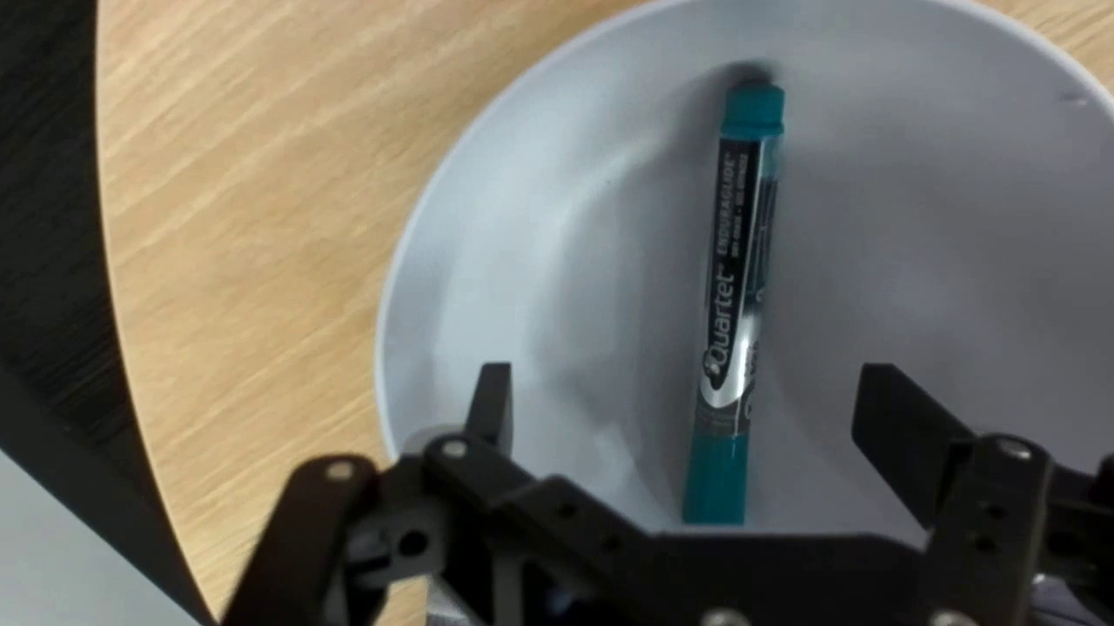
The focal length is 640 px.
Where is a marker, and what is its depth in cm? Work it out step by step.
Position in the image: (736, 262)
Endpoints: (708, 300), (761, 305)
Size in pixels = sqrt((761 - 708)^2 + (305 - 300)^2) = 53 px
Real size: about 1.5 cm
Distance = focal length * real size / size in pixels = 640 * 1.5 / 53 = 18.1 cm
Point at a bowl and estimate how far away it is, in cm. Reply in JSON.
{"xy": [521, 262], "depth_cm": 18.3}
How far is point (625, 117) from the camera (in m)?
0.165
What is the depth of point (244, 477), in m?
0.227
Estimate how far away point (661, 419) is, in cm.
20.7
